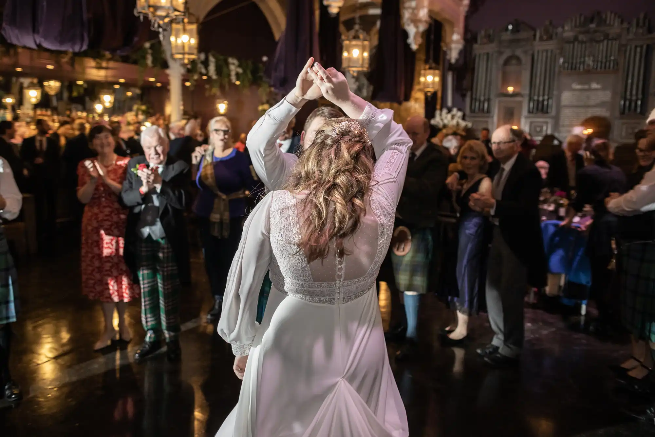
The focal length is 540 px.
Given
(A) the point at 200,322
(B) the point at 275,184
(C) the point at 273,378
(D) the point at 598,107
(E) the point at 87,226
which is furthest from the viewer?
(D) the point at 598,107

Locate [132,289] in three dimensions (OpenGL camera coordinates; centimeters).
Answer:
(-134, -49, -374)

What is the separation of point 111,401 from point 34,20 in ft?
8.50

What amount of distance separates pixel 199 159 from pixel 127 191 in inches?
40.3

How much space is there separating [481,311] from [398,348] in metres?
0.93

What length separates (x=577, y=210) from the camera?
4.48 meters

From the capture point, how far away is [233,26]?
1122cm

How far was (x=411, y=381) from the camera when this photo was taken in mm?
3445

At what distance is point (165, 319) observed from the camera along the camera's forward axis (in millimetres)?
3582

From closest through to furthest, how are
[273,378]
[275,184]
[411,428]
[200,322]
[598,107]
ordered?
1. [273,378]
2. [275,184]
3. [411,428]
4. [200,322]
5. [598,107]

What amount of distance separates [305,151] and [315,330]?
22.7 inches

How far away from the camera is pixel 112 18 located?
13.1 ft

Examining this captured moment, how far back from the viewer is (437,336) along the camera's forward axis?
427 centimetres

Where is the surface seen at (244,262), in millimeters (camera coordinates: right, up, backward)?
(-264, -140, -1735)

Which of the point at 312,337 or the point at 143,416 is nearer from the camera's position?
the point at 312,337

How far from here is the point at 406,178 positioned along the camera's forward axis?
11.9 ft

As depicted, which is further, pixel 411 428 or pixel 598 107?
pixel 598 107

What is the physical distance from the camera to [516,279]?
3.61 metres

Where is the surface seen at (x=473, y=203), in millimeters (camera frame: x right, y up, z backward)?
(965, 98, -3609)

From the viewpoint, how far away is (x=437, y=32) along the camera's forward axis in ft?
40.3

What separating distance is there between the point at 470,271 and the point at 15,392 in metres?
2.97

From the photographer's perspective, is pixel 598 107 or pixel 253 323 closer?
pixel 253 323

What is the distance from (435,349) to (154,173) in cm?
232
